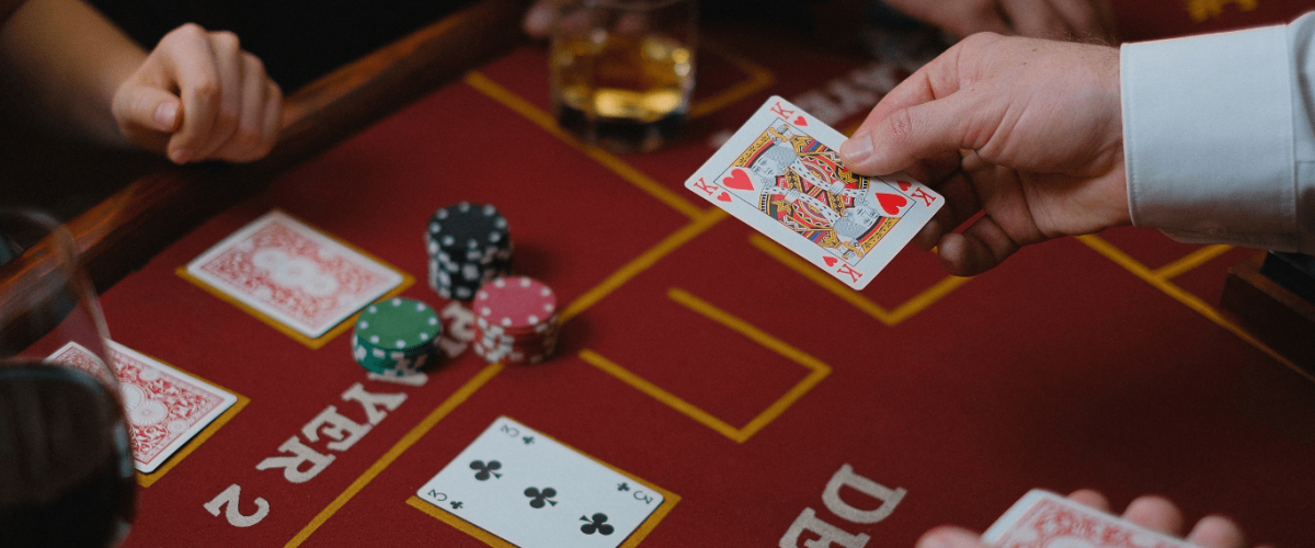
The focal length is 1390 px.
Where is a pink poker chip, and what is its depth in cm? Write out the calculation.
Location: (515, 303)
Endpoints: (471, 303), (557, 305)
Apparent span = √((557 - 471)² + (305 - 303)²) = 86 px
Actual span ≈ 3.8 cm
Depth = focal length · actual span / apparent span = 1390 · 3.8 / 86 = 61.4 cm
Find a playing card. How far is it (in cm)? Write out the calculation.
Location: (814, 195)
Endpoints: (719, 150), (908, 239)
Apparent span = √((908 - 719)² + (239 - 150)²) = 209 px
Actual span ≈ 9.3 cm
Depth = focal length · actual span / apparent span = 1390 · 9.3 / 209 = 61.9 cm
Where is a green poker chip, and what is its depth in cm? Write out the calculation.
Location: (397, 328)
Endpoints: (355, 331), (442, 324)
Apparent span = √((442 - 355)² + (331 - 324)²) = 87 px
Actual span ≈ 3.8 cm
Depth = focal length · actual span / apparent span = 1390 · 3.8 / 87 = 60.7 cm
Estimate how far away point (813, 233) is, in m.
0.608
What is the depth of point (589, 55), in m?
0.772
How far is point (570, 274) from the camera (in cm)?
67.3
